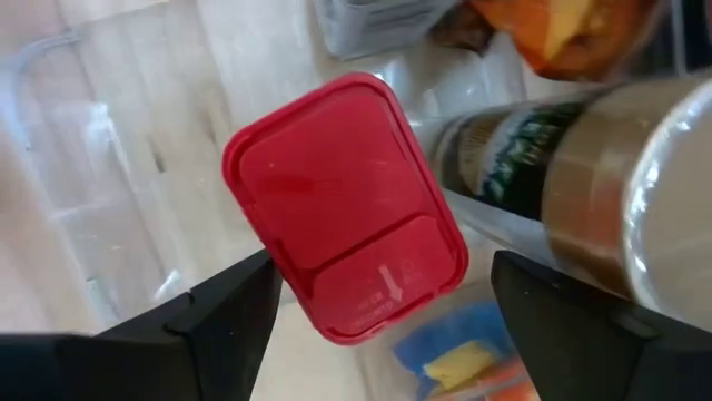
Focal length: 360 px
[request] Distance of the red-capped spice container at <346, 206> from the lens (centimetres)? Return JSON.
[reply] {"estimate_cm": 9.1}
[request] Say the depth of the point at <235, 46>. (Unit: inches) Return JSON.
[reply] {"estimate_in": 6.3}
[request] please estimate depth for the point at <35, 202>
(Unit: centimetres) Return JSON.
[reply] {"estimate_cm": 16.2}
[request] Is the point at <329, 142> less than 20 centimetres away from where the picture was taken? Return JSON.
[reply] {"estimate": true}
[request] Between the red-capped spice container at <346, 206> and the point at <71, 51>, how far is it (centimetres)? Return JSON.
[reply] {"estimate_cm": 15.0}
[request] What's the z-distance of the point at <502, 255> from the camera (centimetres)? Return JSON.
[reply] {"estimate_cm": 10.2}
